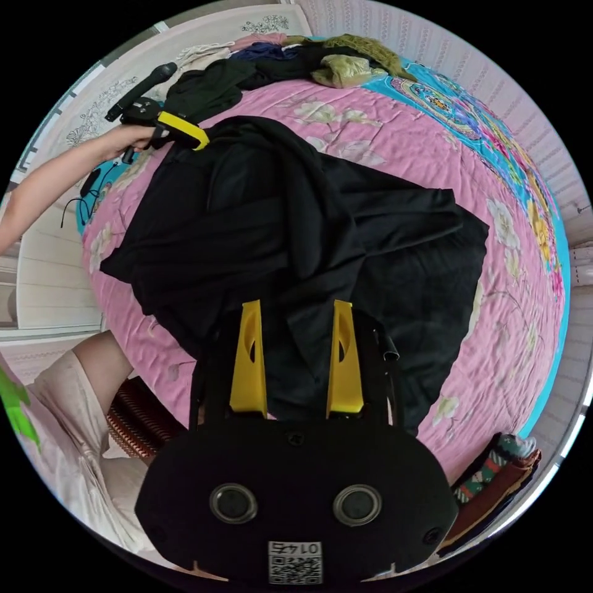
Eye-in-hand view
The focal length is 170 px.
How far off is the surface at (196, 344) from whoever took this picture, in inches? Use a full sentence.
The surface at (196, 344) sits 9.7 in from the camera.

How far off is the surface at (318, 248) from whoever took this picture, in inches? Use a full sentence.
The surface at (318, 248) sits 9.8 in from the camera.

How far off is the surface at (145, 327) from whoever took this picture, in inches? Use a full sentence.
The surface at (145, 327) sits 11.0 in from the camera.

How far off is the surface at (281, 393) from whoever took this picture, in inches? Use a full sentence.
The surface at (281, 393) sits 9.6 in from the camera.

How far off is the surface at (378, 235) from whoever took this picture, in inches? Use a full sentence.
The surface at (378, 235) sits 9.7 in from the camera.

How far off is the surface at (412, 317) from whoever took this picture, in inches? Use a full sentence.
The surface at (412, 317) sits 9.3 in from the camera.

